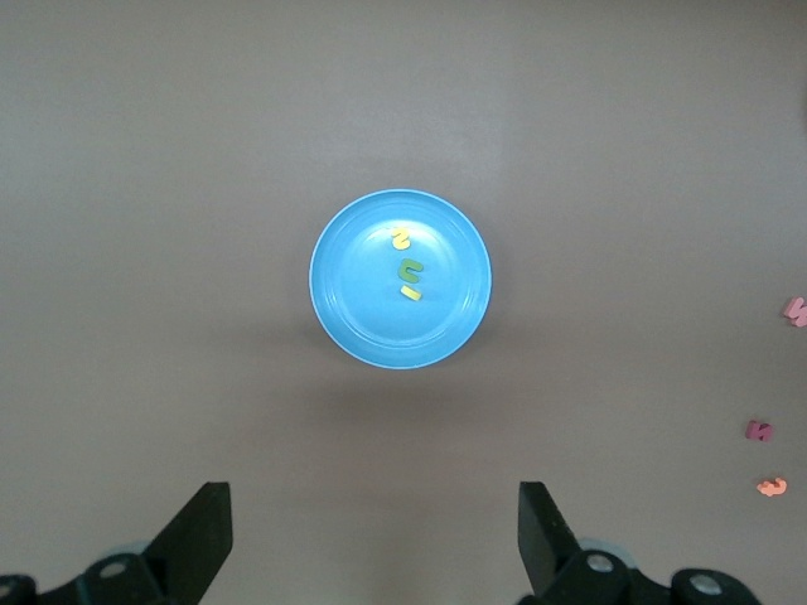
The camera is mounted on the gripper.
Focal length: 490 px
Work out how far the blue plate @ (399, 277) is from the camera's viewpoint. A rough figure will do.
22 inches
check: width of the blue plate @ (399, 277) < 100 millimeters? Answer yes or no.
No
